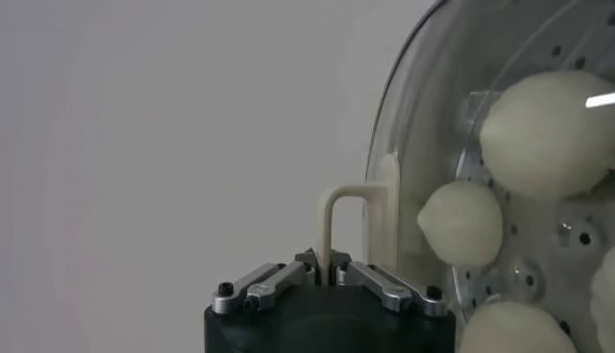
**Question:** please estimate depth for the spot at pixel (157,122)
**Answer:** 45.2 centimeters

**Question:** How far does the spot at pixel (282,42) lie from the point of view of this shot?
**Answer:** 45.1 centimeters

**Question:** Of the spot at pixel (516,139) and the spot at pixel (83,228), which is a longer way from the camera?
**Answer:** The spot at pixel (83,228)

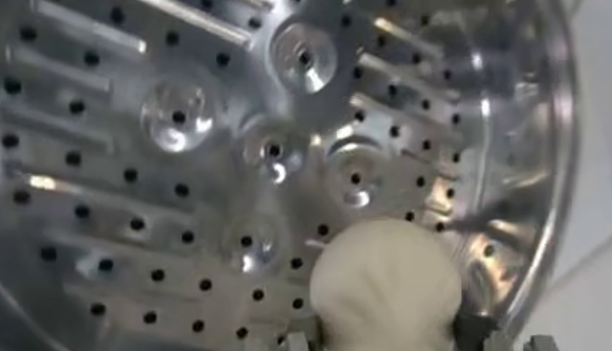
**Question:** please estimate depth for the spot at pixel (15,258)
**Answer:** 22.6 centimeters

**Question:** How far does the spot at pixel (284,55) lie from the point of view of this shot?
**Answer:** 26.0 centimeters

**Question:** Of the spot at pixel (601,235) and the spot at pixel (192,275), which is a longer way from the camera?
**Answer:** The spot at pixel (601,235)

